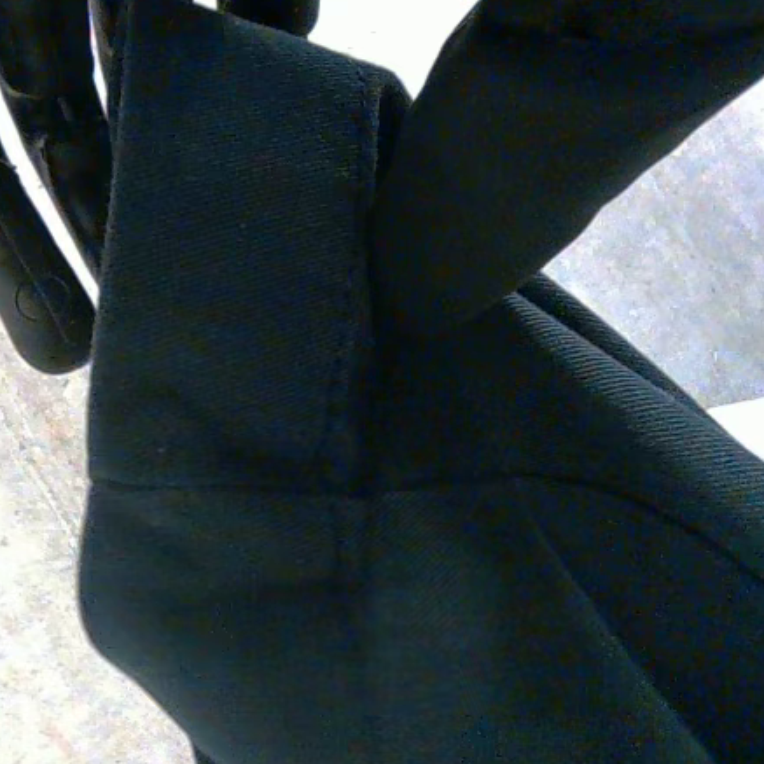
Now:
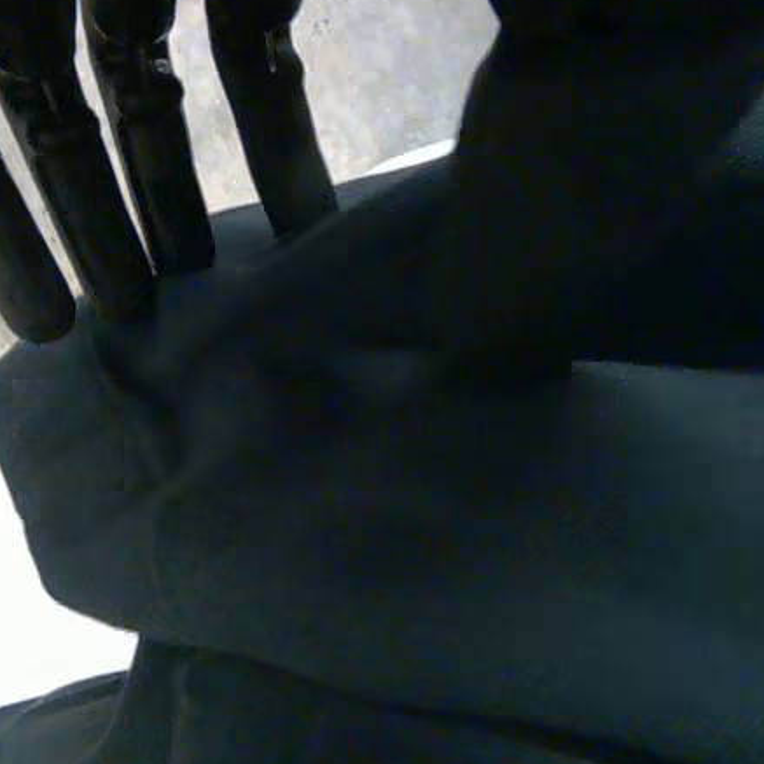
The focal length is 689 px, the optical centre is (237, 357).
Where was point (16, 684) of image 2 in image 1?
out of view
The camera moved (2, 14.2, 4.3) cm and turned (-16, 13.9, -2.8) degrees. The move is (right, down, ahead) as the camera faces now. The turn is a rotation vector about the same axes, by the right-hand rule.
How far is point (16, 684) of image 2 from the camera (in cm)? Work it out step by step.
Same point in image 1: out of view, so can't triangulate
Estimated depth ~ 30.8 cm
